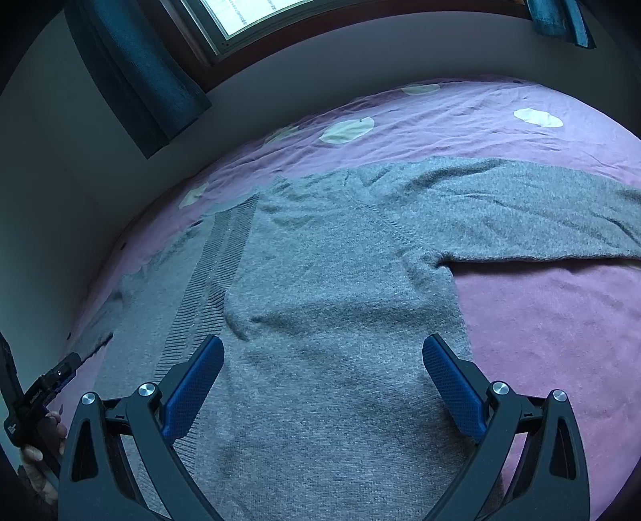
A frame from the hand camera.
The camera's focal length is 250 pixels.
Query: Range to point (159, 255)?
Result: 15.0 inches
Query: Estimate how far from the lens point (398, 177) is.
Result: 9.1 inches
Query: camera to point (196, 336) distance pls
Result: 8.1 inches
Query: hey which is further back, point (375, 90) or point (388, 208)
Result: Point (375, 90)
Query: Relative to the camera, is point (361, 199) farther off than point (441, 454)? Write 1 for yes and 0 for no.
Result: 1
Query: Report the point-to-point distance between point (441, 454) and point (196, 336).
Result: 8.5 inches
